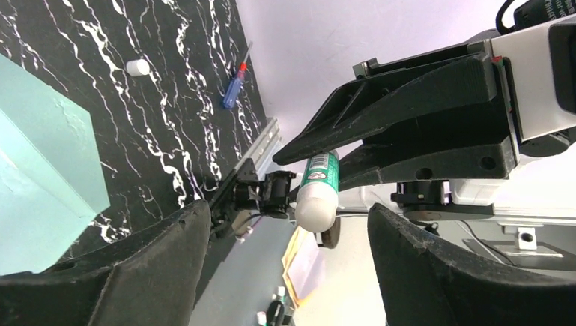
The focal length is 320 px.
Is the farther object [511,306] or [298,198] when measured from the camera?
[298,198]

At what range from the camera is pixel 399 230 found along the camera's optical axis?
0.101 m

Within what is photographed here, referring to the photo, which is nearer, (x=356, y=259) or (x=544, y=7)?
(x=544, y=7)

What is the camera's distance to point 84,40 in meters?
0.375

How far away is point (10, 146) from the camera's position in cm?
30.1

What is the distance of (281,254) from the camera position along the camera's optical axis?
93.6 centimetres

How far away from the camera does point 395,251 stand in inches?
4.12

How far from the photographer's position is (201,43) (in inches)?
23.24

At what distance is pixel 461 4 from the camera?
0.634 meters

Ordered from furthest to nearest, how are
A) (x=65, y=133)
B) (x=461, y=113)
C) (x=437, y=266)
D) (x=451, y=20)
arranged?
(x=451, y=20)
(x=65, y=133)
(x=461, y=113)
(x=437, y=266)

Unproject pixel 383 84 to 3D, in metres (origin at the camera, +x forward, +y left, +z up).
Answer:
(0.204, -0.061, 0.050)

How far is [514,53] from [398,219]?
0.117 m

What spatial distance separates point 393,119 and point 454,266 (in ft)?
0.388

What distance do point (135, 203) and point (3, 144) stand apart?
0.558 ft

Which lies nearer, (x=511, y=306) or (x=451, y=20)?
(x=511, y=306)

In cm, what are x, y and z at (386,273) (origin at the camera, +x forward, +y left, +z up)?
(11.4, -3.5, -3.9)

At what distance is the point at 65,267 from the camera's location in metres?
0.071

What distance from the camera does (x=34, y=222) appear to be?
1.049 ft

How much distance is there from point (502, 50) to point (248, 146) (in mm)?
630

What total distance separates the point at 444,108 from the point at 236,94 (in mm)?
556

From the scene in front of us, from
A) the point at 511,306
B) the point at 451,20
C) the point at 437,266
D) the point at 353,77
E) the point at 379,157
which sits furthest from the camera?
the point at 353,77

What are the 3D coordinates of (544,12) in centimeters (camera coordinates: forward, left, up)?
(19.2, -15.7, 9.2)
